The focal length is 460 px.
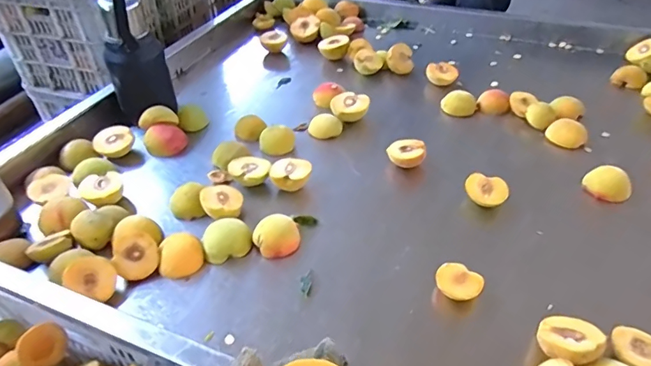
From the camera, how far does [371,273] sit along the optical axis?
0.599 m

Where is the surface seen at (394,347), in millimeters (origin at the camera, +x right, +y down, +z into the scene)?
(80, 190, 535)

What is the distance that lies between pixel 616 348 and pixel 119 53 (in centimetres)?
84.7

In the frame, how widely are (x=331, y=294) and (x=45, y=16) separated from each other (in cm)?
105.8

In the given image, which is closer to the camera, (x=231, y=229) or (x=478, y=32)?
(x=231, y=229)

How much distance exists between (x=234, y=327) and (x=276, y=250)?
0.374 ft

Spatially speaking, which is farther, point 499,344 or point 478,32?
point 478,32

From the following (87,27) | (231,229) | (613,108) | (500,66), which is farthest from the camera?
(87,27)

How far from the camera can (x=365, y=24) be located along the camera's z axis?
3.977ft

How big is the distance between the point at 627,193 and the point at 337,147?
451mm

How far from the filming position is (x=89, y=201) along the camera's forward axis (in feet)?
2.259

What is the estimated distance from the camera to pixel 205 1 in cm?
147.7

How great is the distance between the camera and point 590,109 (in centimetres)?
87.8

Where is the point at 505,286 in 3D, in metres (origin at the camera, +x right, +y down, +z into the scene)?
(0.226, 0.130, 0.580)

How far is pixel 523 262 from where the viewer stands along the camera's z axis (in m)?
0.601

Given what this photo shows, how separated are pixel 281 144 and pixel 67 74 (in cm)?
82.3

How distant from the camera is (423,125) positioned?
0.871m

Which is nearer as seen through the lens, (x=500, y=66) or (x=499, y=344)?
(x=499, y=344)

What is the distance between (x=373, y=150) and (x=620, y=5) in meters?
2.192

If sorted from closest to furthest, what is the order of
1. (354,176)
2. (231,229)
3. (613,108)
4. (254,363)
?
(254,363), (231,229), (354,176), (613,108)

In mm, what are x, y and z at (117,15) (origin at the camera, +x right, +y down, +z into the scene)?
(-339, -272, 751)

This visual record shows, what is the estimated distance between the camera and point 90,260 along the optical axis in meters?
0.575

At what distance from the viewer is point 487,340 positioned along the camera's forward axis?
0.535 m
